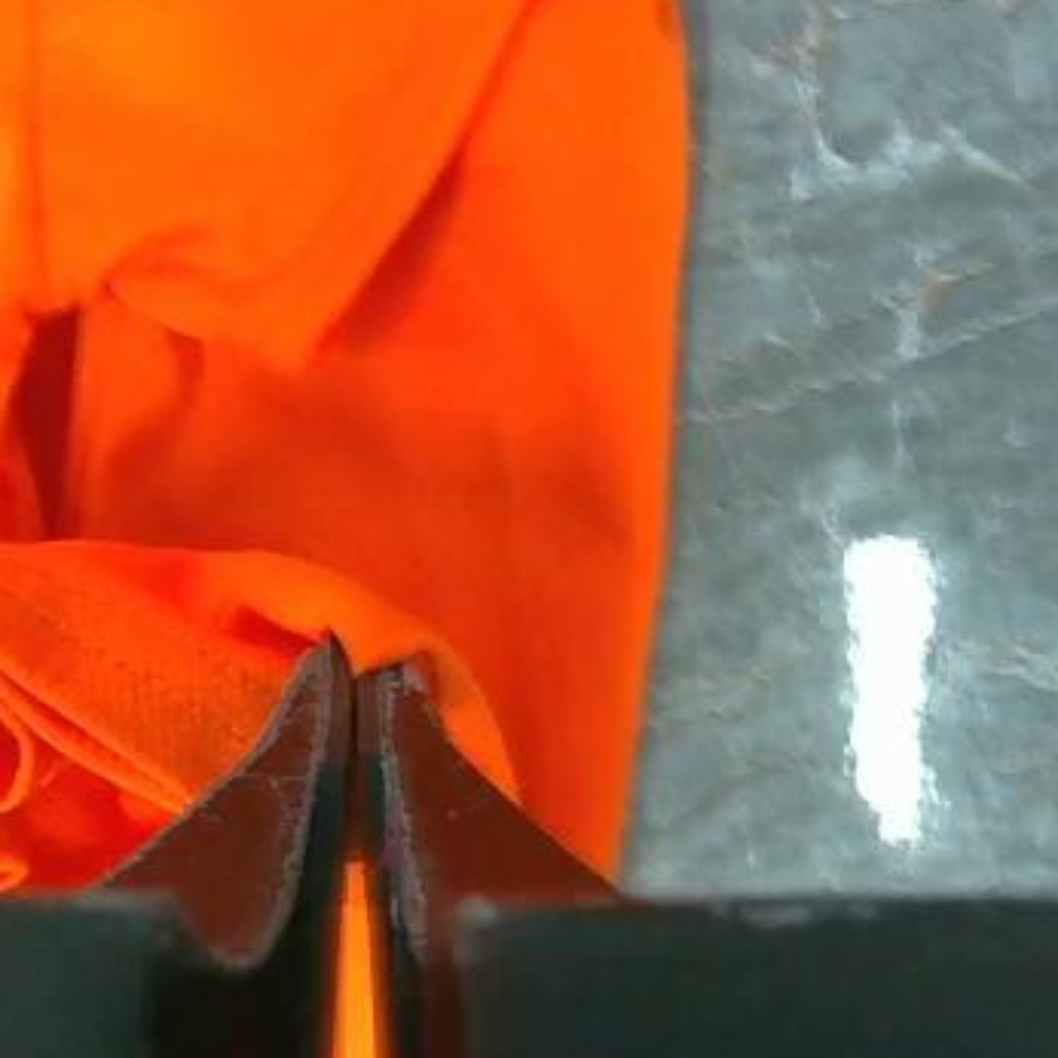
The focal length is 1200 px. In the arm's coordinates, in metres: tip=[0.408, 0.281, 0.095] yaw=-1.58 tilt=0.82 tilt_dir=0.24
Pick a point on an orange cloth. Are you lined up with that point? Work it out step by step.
Orange cloth: pixel (166, 163)
Spot straight below the gripper: (460, 597)
Offset right in the image ≈ -0.047 m
Offset up in the image ≈ 0.076 m
Image right, in the arm's axes = (cos(yaw), sin(yaw)) = (cos(-1.58), sin(-1.58)) = (-0.009, -1.000)
Image up, in the arm's axes = (-sin(yaw), cos(yaw)) = (1.000, -0.009)
Move = offset right × image right + offset up × image up = -0.047 × (-0.009, -1.000) + 0.076 × (1.000, -0.009) = (0.076, 0.046) m
New position = tip + move = (0.408, 0.281) + (0.076, 0.046) = (0.484, 0.327) m
Distance to move = √(0.076² + 0.046²) = 0.089 m
Lined up (within 0.02 m)? 0.089 ≥ 0.02, so no
